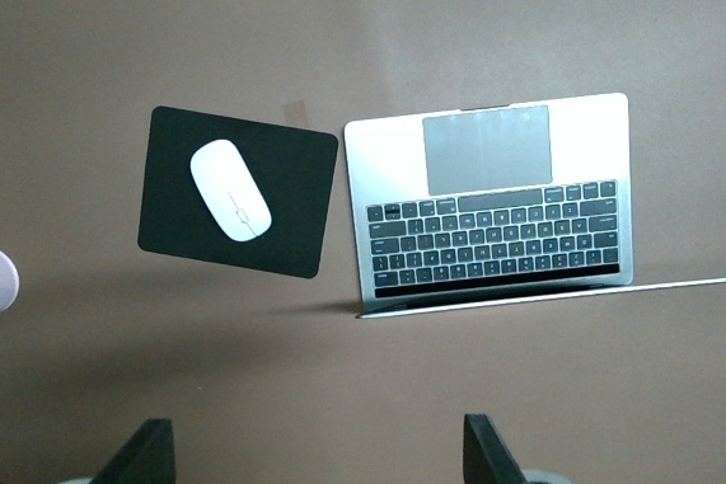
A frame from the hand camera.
For the fingertips to meet the laptop at pixel (493, 205), what sideways, vertical and forward/back shift is required, in cm? 16.4 cm right, 6.9 cm up, 38.1 cm forward
Please report the distance between the lens and the white mouse at pixel (223, 178). (Unit: cm) 52.3 cm
What's the planar correction from the current tool axis to the white mouse at pixel (223, 178), in cm? 12.7 cm left, 9.7 cm up
